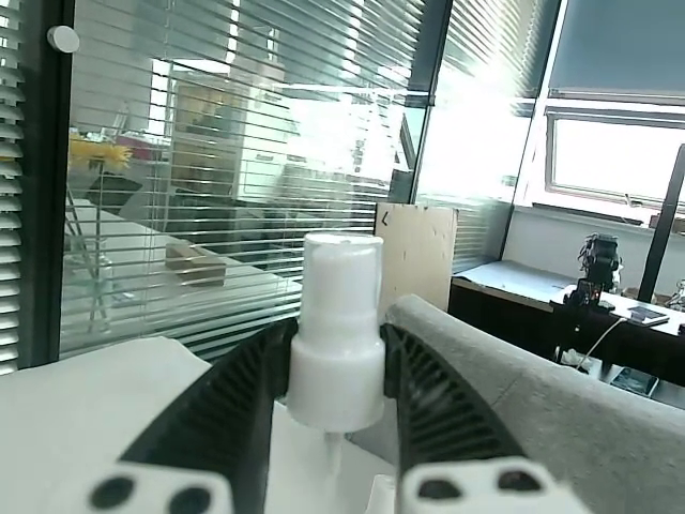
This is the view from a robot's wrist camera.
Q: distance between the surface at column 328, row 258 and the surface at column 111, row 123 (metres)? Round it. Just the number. 0.73
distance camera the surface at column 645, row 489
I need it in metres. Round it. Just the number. 0.42
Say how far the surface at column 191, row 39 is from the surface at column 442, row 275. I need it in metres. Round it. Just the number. 0.97
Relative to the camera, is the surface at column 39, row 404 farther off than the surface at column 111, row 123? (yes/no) no
